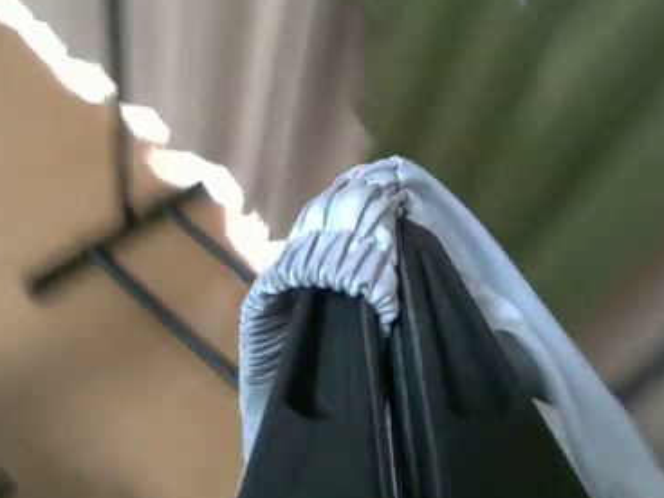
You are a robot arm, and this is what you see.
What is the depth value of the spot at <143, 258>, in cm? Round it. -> 101
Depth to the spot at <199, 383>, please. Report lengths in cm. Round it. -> 89
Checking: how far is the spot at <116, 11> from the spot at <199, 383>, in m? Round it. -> 0.61
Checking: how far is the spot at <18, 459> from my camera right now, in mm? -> 775
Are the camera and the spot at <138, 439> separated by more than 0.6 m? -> yes
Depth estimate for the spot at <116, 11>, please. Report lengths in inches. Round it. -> 37
